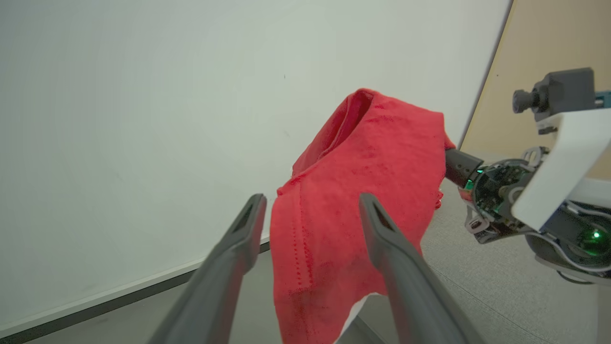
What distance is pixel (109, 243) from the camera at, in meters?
0.528 meters
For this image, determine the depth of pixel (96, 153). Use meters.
0.453 meters
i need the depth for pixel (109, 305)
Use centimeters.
57.5 centimeters
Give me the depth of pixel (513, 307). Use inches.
13.8 inches
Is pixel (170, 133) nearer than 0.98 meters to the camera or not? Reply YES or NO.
YES
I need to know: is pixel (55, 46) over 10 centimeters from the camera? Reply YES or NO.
YES
